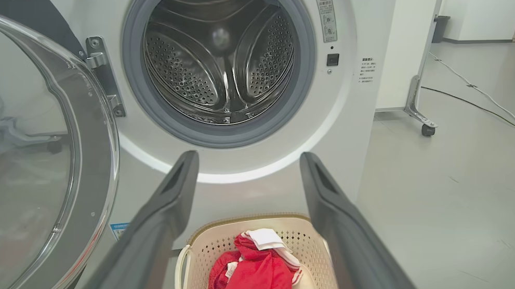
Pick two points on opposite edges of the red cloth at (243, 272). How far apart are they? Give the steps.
True span ≈ 16.1 cm
Opposite edges: (210, 272), (292, 272)
Apparent span = 292 - 210 = 82 px
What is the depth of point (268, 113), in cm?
49.6
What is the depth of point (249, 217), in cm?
54.2
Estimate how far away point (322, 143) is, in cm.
50.4
